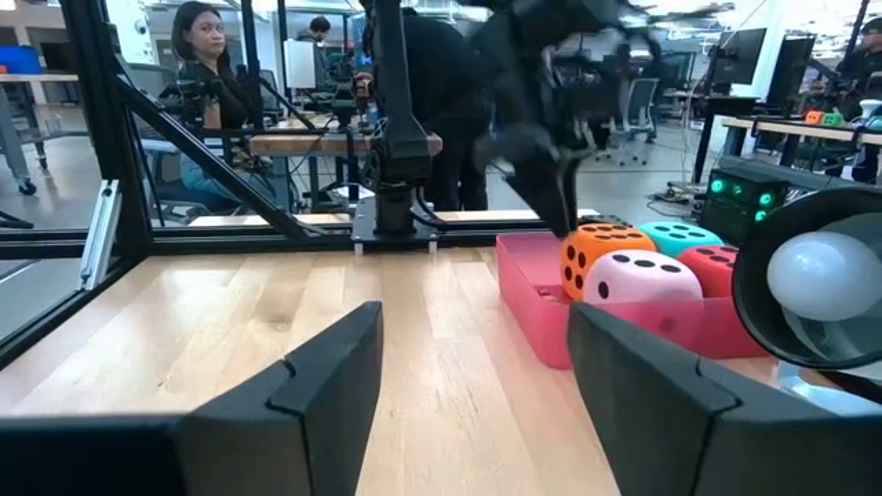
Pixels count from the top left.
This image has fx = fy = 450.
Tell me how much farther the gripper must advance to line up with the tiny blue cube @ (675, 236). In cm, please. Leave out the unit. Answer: 36.1
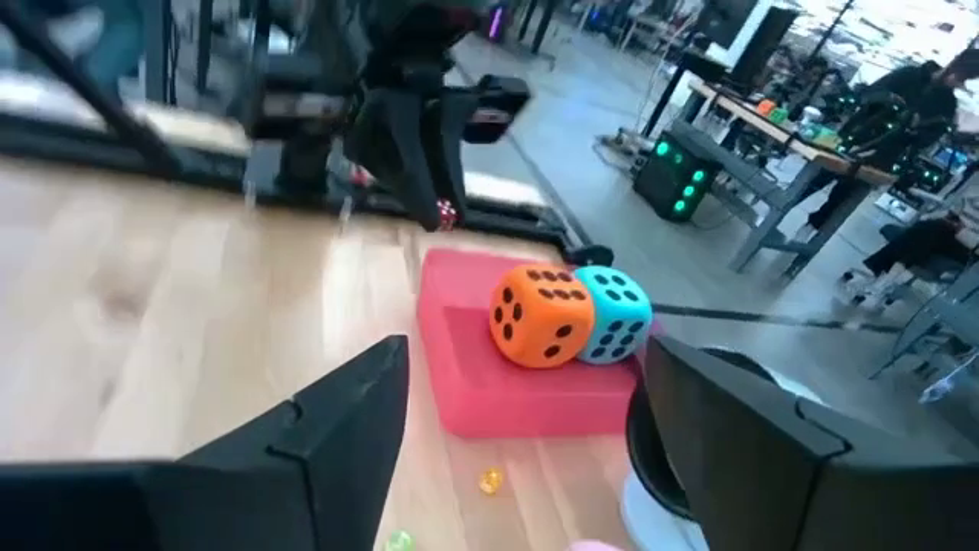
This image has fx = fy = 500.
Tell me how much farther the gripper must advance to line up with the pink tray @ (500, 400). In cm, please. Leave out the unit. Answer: 22.9
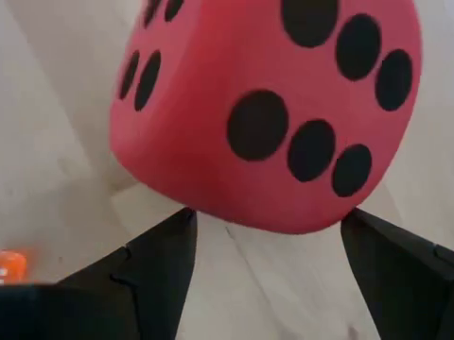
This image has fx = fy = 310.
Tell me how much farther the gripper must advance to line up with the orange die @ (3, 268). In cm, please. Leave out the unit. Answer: 1.7
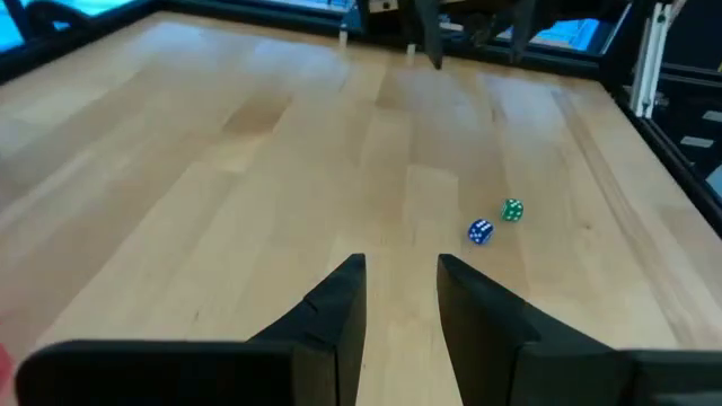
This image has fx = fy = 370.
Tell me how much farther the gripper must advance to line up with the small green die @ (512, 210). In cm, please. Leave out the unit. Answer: 20.3
